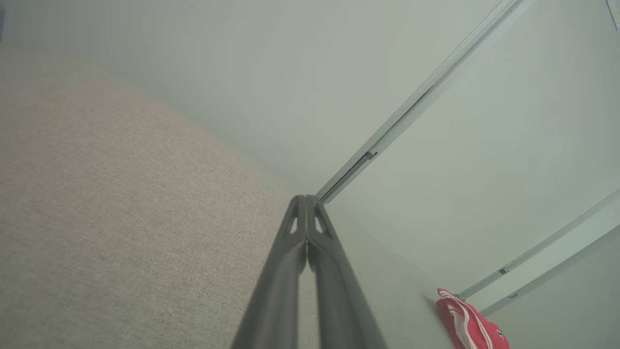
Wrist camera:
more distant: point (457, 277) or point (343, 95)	Point (457, 277)
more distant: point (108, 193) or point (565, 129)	Point (565, 129)
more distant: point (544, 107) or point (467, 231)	Point (467, 231)
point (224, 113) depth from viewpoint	68.1 cm
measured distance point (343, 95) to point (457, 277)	108.5 cm
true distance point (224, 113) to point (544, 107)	104.3 cm
